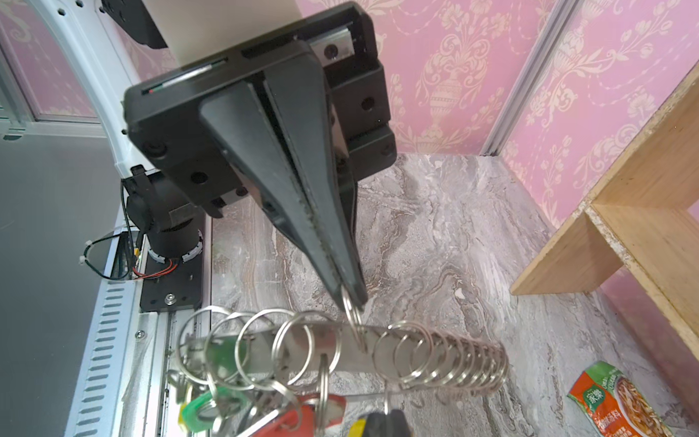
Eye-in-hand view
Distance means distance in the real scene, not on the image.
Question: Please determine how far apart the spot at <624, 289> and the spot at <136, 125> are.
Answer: approx. 79.9cm

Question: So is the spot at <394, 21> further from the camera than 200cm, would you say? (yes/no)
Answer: no

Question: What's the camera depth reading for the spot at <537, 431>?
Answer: approx. 43.0cm

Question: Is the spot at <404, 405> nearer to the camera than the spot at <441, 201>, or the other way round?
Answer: the spot at <404, 405>

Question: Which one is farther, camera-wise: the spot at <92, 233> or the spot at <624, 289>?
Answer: the spot at <624, 289>

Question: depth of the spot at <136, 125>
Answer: approx. 12.6cm

